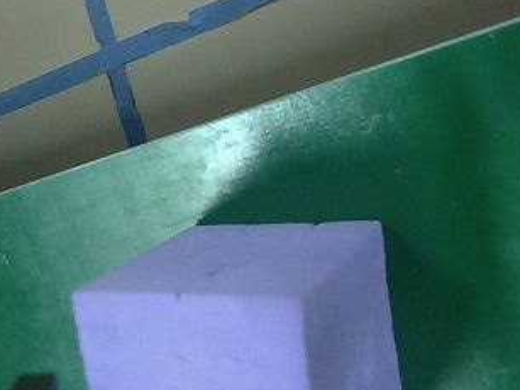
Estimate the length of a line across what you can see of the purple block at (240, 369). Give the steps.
True span ≈ 8.0 cm
Edge pixels: (87, 373), (397, 365)
Span in the image = √((397 - 87)² + (373 - 365)²) = 310 px
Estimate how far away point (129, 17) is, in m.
0.330
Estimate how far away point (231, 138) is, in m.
0.227
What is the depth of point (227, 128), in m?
0.228
